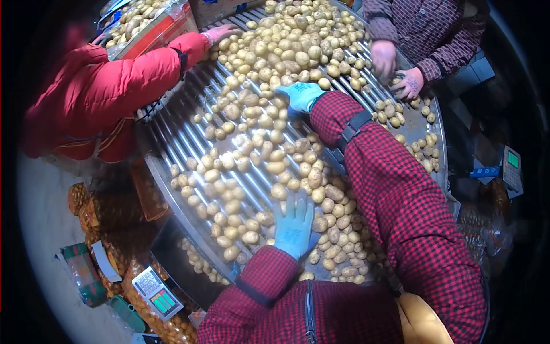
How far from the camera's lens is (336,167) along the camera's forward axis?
0.343 m

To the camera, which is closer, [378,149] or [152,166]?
[378,149]

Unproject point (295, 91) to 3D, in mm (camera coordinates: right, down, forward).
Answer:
(24, -191, 366)

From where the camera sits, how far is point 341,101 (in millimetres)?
288

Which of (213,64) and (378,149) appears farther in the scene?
(213,64)

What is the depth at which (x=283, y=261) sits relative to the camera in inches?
13.72

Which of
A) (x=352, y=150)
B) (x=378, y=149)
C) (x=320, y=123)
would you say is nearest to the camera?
(x=378, y=149)

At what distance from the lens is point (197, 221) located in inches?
18.37

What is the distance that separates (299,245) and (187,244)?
1.970 ft

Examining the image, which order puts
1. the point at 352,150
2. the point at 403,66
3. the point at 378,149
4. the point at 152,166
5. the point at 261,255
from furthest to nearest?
the point at 403,66
the point at 152,166
the point at 261,255
the point at 352,150
the point at 378,149

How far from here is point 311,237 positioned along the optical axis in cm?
43.0

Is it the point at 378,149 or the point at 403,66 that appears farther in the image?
the point at 403,66

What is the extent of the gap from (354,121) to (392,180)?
4.78 inches

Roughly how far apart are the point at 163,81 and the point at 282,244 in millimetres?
489

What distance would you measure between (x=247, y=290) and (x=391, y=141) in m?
0.399

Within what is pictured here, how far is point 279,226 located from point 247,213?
0.116 m

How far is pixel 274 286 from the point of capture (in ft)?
1.042

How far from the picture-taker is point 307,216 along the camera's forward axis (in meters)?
0.432

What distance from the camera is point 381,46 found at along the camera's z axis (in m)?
0.367

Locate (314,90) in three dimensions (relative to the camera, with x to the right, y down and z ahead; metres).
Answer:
(0.065, -0.189, 0.352)

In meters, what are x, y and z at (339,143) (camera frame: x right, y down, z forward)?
(0.099, -0.060, 0.306)

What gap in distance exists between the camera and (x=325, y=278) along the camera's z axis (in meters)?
0.479

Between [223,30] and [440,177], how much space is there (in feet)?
3.050
